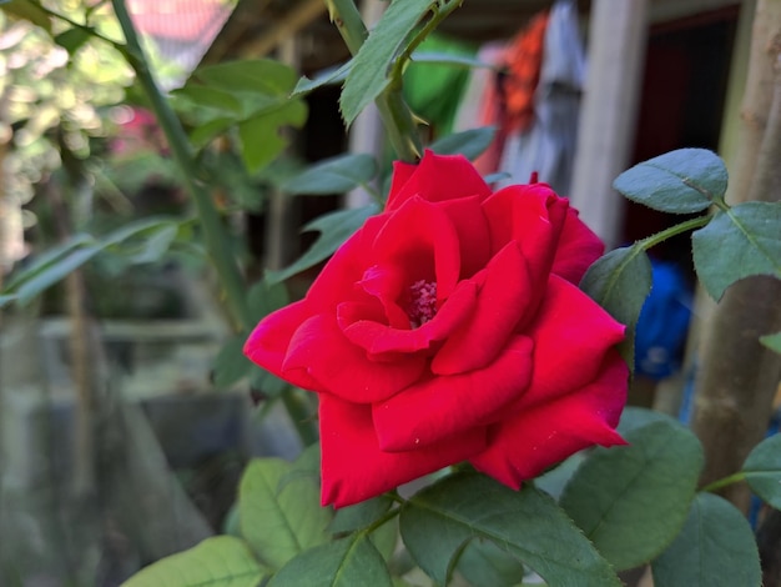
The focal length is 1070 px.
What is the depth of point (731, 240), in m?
0.241
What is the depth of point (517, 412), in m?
0.248
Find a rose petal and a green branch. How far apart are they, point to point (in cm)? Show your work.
Rose petal: at (372, 463), depth ≈ 25.2 cm
Green branch: at (674, 231), depth ≈ 25.3 cm
Difference in the image plane ≈ 9.0 cm
Depth difference = 25.3 - 25.2 = 0.1 cm
Total distance = √(difference in the image plane² + depth difference²) = √(9.0² + 0.1²) = 9.0 cm
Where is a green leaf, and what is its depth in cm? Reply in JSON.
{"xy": [636, 492], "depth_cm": 30.0}
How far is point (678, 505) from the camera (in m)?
0.290
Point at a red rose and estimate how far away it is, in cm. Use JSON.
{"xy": [451, 336], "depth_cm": 24.9}
